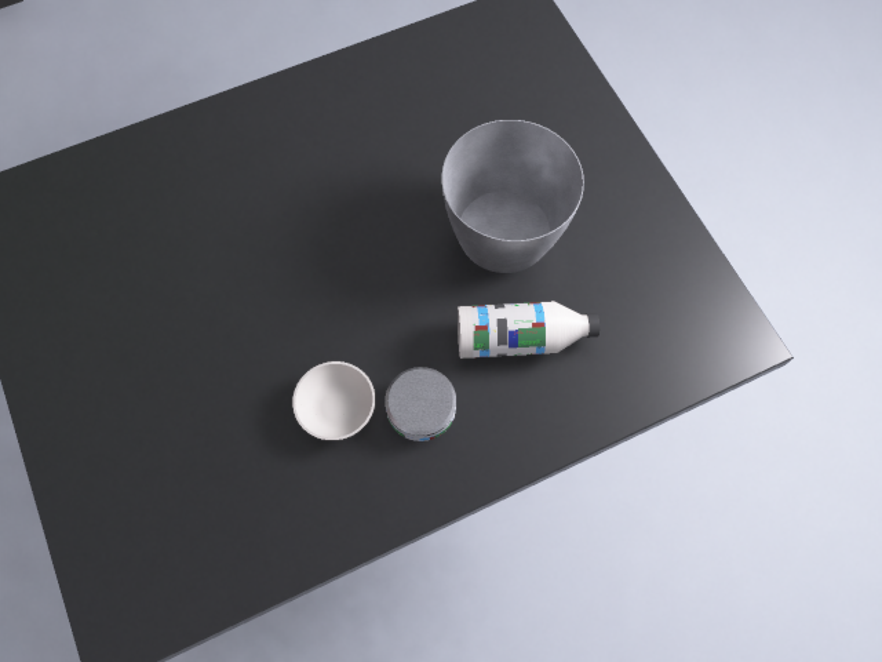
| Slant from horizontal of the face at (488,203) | 0° |
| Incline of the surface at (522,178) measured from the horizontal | 76° |
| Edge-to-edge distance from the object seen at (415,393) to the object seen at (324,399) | 1.2 cm |
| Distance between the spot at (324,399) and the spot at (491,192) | 36.3 cm |
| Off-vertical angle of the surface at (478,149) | 9° |
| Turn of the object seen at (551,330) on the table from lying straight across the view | 4° |
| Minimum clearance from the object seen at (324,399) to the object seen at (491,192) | 20.2 cm |
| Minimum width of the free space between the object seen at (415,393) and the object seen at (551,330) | 3.1 cm |
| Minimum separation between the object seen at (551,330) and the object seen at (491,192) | 5.1 cm |
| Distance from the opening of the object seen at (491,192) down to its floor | 12.6 cm |
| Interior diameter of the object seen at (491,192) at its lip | 16.7 cm |
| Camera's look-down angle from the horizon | 68° |
